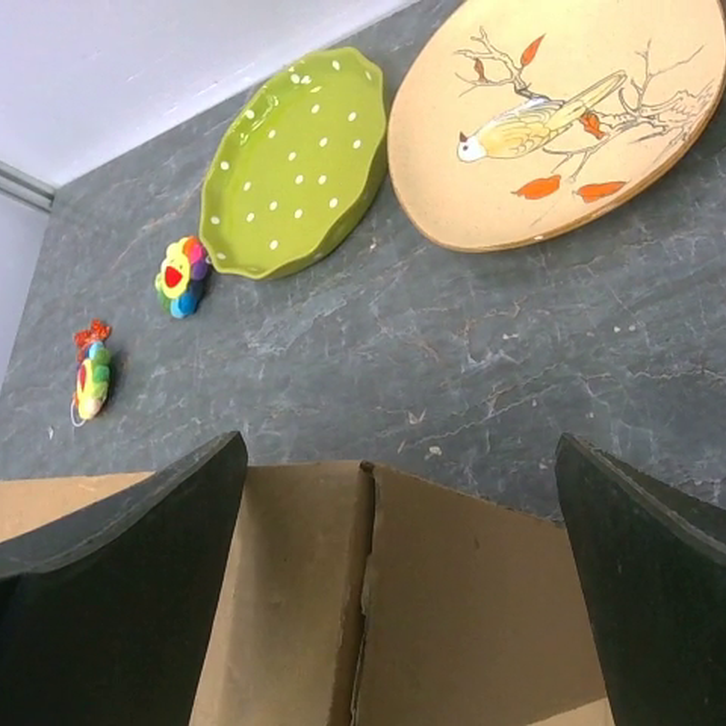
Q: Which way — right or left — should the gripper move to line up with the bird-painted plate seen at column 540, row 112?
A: right
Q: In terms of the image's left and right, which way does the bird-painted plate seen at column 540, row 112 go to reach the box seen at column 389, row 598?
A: left
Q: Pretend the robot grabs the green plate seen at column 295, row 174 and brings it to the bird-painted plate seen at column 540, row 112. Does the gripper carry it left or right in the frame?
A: right
